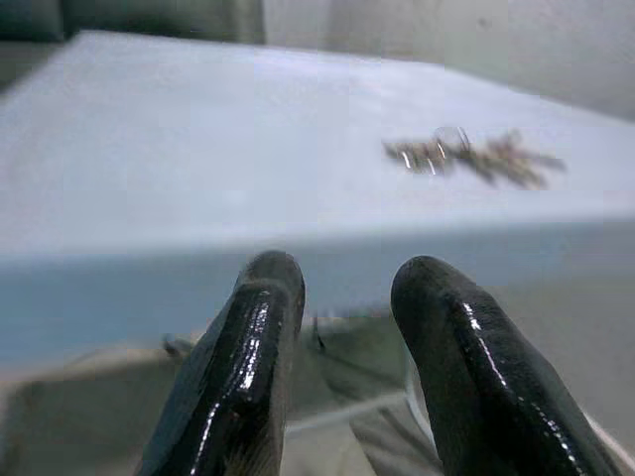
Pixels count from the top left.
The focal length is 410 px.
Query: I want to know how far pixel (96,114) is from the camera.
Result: About 11.1 inches from the camera.
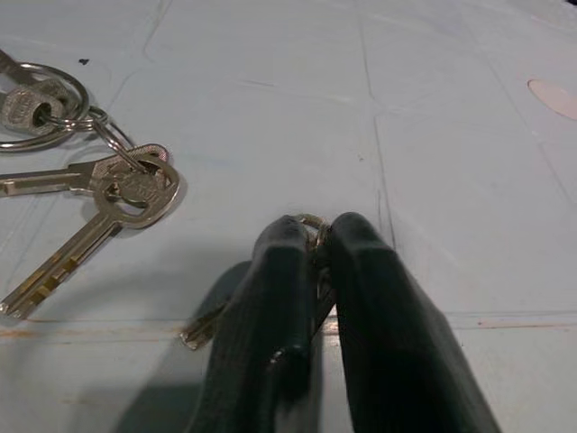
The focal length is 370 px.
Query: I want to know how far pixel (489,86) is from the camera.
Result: About 9.2 inches from the camera.
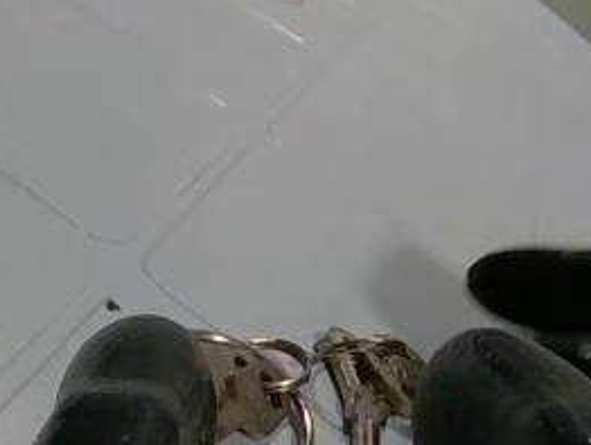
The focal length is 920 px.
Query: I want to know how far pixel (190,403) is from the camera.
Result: About 3.4 inches from the camera.
